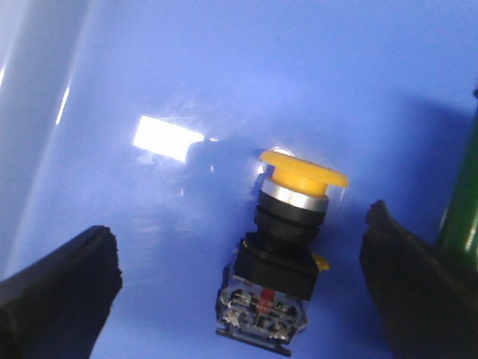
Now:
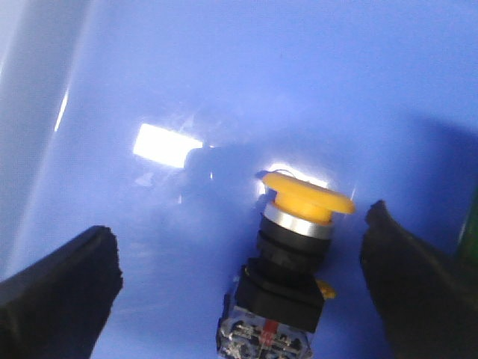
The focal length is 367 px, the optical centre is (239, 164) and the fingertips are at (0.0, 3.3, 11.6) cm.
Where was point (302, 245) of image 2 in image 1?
[298, 217]
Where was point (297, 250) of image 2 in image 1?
[293, 222]
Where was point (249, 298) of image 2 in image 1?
[248, 268]
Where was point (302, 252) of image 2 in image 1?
[298, 224]
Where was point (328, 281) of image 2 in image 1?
[322, 254]
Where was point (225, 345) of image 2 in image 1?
[224, 314]
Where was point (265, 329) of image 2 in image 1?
[262, 297]
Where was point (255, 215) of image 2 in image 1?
[254, 193]
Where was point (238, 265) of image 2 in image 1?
[237, 240]
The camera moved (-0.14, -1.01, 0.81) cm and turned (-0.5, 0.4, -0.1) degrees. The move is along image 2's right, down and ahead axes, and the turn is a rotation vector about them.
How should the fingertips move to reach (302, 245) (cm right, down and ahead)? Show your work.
Same point in image 1: (298, 217)
Lens distortion: small
Corrected for the turn = (298, 217) rotated by (0.5, -0.4, 0.1) degrees = (295, 214)
Disparity in y = 214 - 245 = -31 px
Pixels from centre = 214 - 164 = 50 px
Depth = (focal length * move down - pixels from centre * move ahead) / disparity = (367 * (-1.01) - 50 * 0.81) / (-31) = (-370.67 - 40.5) / (-31) = -411.17 / (-31) = 13.3 cm
Right of the camera = (x - centre x) * depth / focal length = (302 - 239) * 13.3 / 367 = 2.3 cm
Down from the camera = (y - centre y) * depth / focal length = (245 - 164) * 13.3 / 367 = 2.9 cm
Offset = (right, down, depth) - fingertips = (2.3, 2.9, 13.3) - (0.0, 3.3, 11.6) = (2.3, -0.4, 1.7) cm
Is that point where the fingertips would close? no
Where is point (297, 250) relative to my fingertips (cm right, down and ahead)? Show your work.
Same point in image 1: (293, 222)
Lens distortion: small
Corrected for the turn = (293, 222) rotated by (0.5, -0.4, 0.1) degrees = (290, 219)
Disparity in y = 219 - 250 = -31 px
Pixels from centre = 219 - 164 = 55 px
Depth = (focal length * move down - pixels from centre * move ahead) / disparity = (367 * (-1.01) - 55 * 0.81) / (-31) = (-370.67 - 44.55) / (-31) = -415.22 / (-31) = 13.4 cm
Right of the camera = (x - centre x) * depth / focal length = (297 - 239) * 13.4 / 367 = 2.1 cm
Down from the camera = (y - centre y) * depth / focal length = (250 - 164) * 13.4 / 367 = 3.1 cm
Offset = (right, down, depth) - fingertips = (2.1, 3.1, 13.4) - (0.0, 3.3, 11.6) = (2.1, -0.2, 1.8) cm
Is that point where the fingertips would close? no
